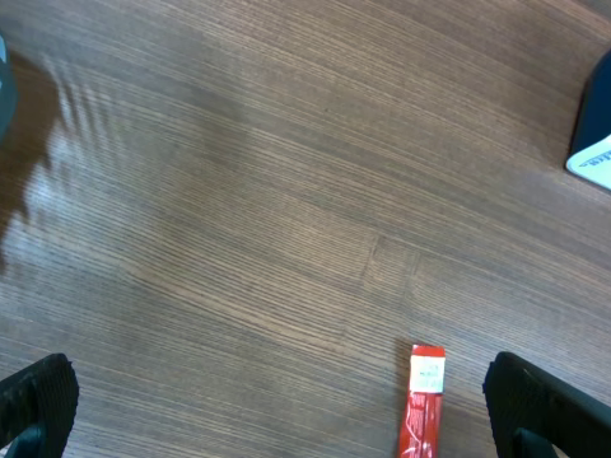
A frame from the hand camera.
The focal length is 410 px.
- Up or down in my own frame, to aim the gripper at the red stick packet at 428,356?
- Down.
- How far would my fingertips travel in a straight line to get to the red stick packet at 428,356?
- 0.249m.
